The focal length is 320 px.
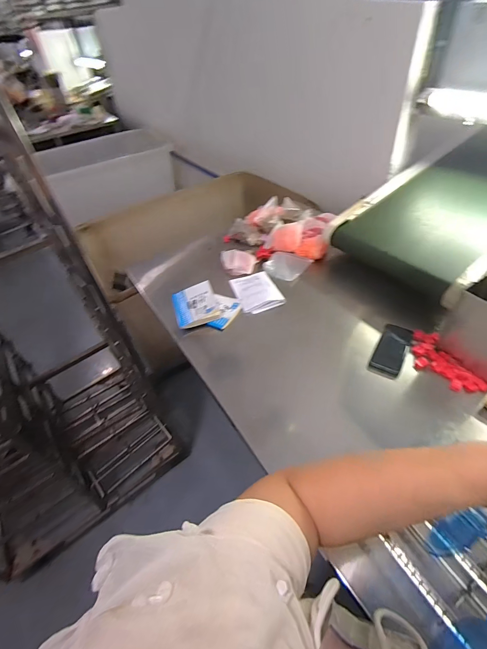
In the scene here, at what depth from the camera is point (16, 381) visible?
1.28 meters

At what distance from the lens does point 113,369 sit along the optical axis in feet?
6.29

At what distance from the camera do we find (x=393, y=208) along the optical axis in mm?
1106

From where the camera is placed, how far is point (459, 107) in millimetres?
1041

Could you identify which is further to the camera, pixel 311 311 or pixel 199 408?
pixel 199 408

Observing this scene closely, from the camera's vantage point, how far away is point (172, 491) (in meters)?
1.47

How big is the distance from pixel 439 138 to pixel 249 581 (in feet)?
4.79

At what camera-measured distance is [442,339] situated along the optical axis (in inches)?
32.23

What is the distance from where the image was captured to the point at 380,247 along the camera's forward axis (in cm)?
110.3

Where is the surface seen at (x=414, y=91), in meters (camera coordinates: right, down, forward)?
(0.581, -0.793, 1.093)

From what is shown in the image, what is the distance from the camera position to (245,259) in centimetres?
114.2

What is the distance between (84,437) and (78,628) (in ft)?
3.93

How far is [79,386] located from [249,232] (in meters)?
1.31

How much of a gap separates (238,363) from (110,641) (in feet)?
6.25

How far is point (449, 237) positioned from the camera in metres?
0.96

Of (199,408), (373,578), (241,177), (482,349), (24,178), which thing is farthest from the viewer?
(241,177)

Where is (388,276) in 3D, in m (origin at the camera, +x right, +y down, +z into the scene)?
(0.488, -0.160, 1.078)

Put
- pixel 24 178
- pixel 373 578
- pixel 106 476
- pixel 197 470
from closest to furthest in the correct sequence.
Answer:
1. pixel 373 578
2. pixel 24 178
3. pixel 106 476
4. pixel 197 470

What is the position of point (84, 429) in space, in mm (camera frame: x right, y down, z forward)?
(-601, 400, 1216)

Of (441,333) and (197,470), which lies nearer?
(441,333)

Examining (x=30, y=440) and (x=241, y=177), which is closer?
(x=30, y=440)

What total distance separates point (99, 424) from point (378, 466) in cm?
118.5

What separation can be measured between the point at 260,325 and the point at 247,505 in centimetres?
176.9
